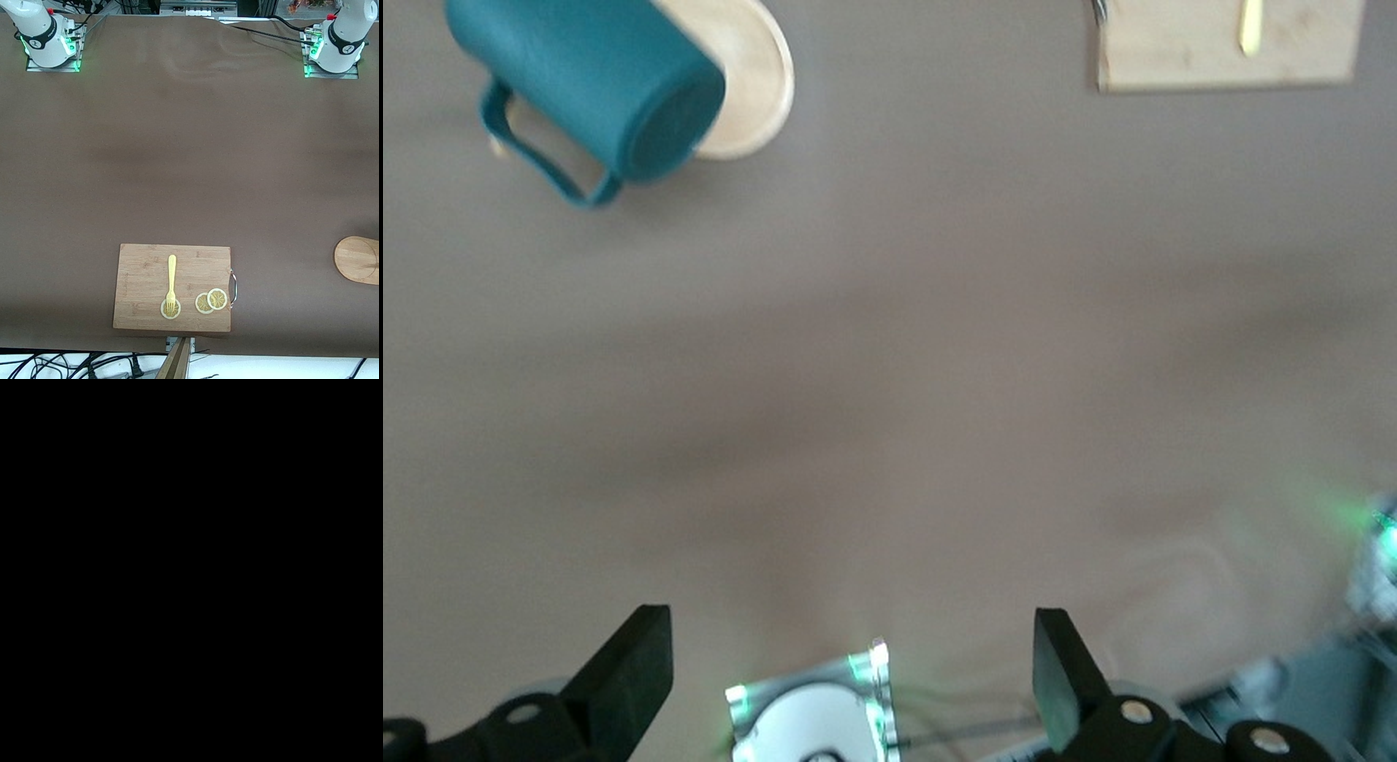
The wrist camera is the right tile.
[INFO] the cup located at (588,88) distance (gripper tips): 267 millimetres
